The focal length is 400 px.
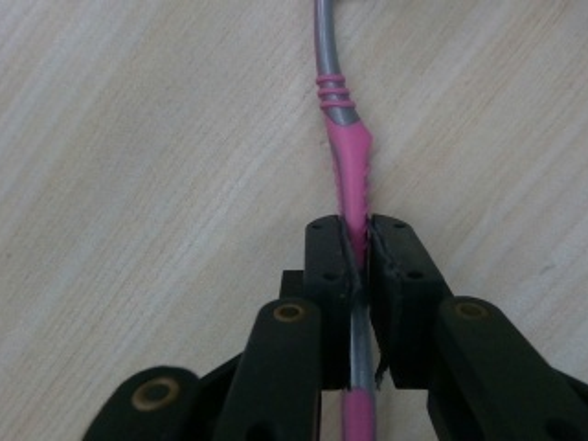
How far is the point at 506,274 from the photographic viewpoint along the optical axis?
0.344 feet

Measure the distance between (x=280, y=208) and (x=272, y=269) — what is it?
17mm

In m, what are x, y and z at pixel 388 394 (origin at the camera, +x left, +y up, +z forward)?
(-0.023, -0.042, 0.094)

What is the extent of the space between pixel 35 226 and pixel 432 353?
0.386 ft

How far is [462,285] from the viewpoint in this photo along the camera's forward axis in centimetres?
10.6

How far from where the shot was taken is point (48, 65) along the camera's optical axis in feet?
0.401

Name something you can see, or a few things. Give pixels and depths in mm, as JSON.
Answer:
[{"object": "table", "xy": [101, 138], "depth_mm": 121}, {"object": "toothbrush", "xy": [351, 175], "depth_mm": 94}]

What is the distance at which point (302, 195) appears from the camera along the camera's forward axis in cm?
11.2

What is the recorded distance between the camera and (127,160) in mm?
120

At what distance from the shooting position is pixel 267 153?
0.114m

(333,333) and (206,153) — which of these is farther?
(206,153)

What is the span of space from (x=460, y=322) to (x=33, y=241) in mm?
122

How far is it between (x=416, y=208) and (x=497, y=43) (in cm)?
5.0

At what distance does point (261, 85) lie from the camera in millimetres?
114

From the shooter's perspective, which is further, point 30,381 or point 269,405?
point 30,381

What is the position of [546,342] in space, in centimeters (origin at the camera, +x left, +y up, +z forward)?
(-6.9, -3.3, 10.3)

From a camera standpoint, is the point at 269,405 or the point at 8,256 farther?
the point at 8,256

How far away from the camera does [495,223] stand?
0.105 metres
